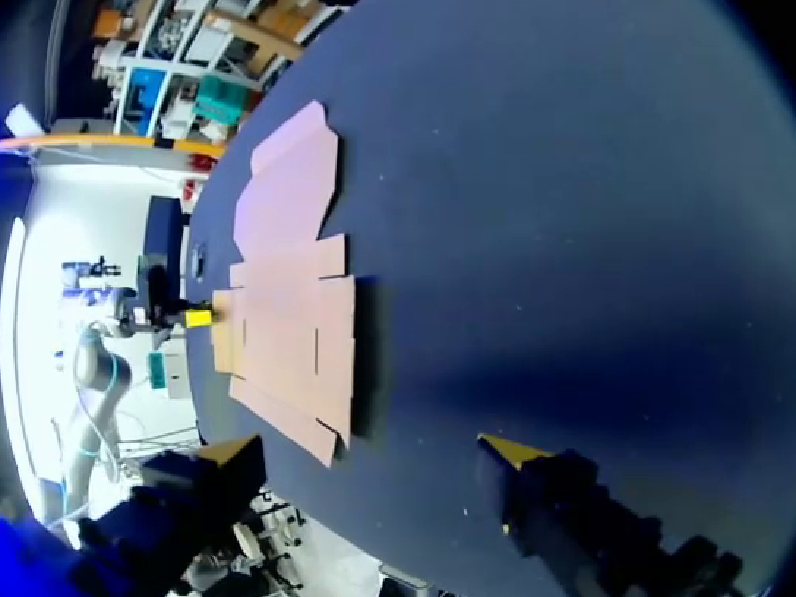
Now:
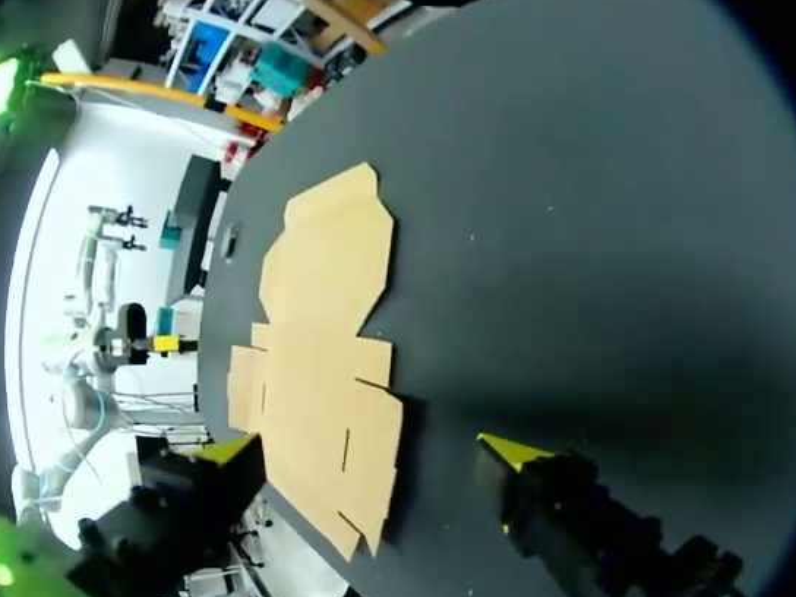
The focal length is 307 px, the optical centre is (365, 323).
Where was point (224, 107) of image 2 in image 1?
[173, 142]
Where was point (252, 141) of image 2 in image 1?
[207, 175]
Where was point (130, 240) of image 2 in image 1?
[107, 290]
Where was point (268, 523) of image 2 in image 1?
[297, 541]
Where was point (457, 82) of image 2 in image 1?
[356, 66]
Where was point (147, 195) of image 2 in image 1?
[115, 244]
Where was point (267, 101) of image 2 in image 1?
[213, 133]
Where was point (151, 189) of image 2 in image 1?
[118, 238]
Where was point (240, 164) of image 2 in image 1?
[198, 194]
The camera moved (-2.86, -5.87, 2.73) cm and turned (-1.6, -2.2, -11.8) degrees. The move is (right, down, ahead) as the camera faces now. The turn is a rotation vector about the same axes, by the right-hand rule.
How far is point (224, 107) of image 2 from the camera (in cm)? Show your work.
In image 1: (173, 142)
Lens distortion: too large to triangulate
Depth by eye ≈ 73.7 cm
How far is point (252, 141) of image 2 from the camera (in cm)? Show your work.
In image 1: (207, 175)
Lens distortion: too large to triangulate
Depth by eye ≈ 295.4 cm
